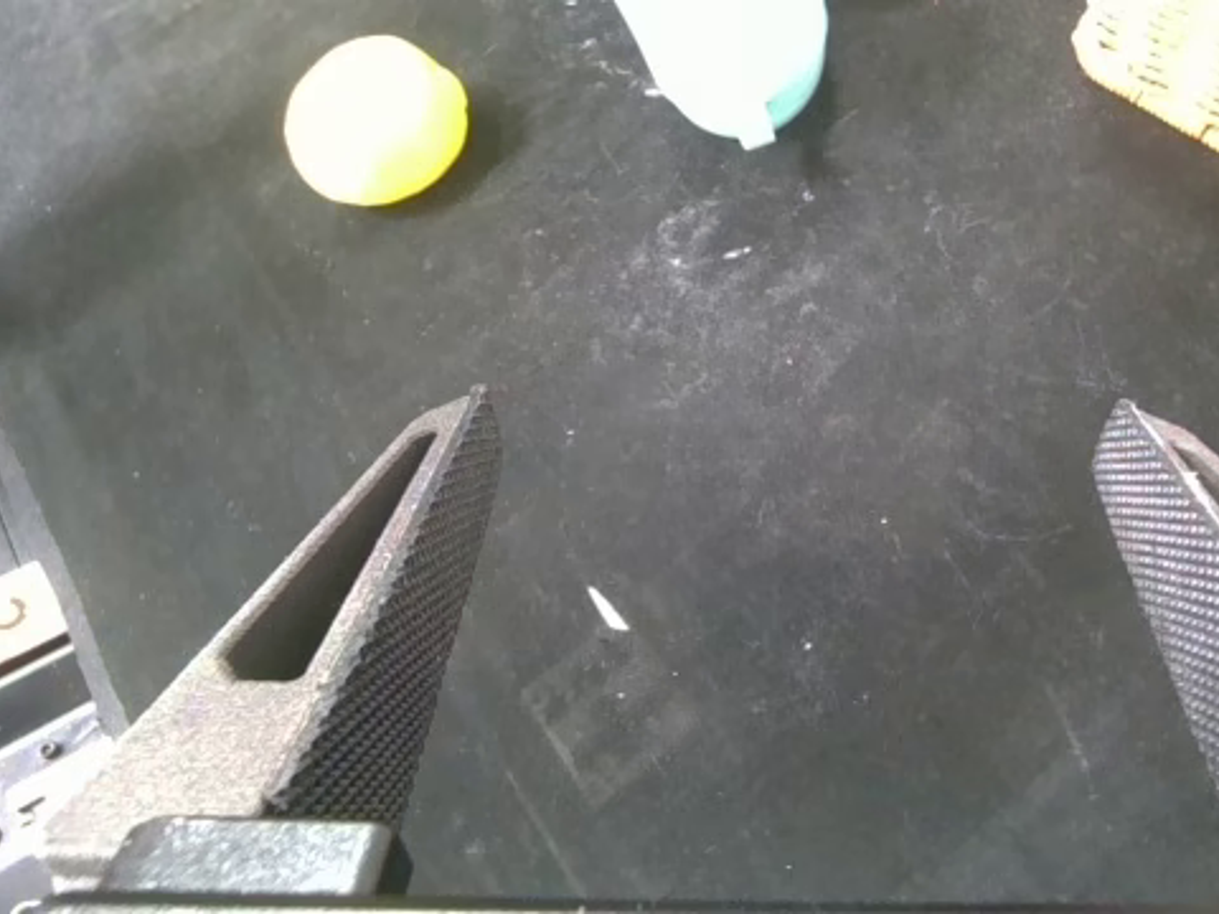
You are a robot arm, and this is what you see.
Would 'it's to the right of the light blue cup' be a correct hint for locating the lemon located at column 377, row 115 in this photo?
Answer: no
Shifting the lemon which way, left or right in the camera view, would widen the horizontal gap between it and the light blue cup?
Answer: left
